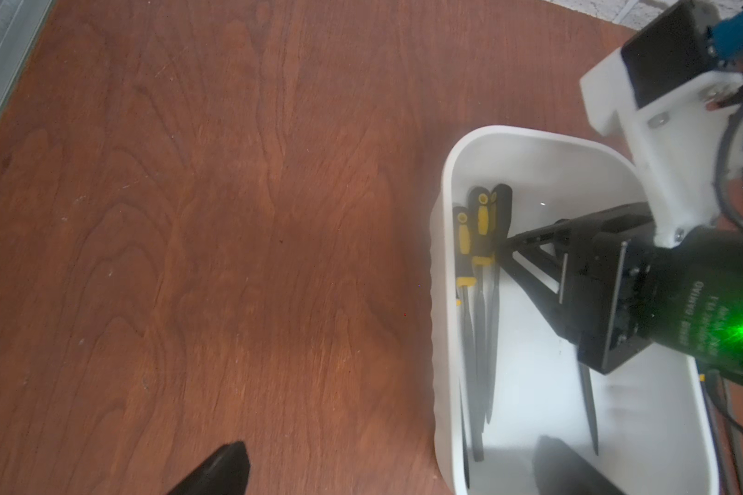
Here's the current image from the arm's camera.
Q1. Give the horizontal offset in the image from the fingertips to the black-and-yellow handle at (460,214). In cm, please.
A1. Right by 5.5 cm.

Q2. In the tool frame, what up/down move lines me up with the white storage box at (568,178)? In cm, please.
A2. Up by 3.4 cm.

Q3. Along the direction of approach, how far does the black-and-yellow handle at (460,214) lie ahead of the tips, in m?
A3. Around 0.197 m.

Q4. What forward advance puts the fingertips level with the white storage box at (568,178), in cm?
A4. Around 21.0 cm.

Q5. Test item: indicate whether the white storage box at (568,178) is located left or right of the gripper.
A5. Right.

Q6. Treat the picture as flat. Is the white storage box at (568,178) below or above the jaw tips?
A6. Above.

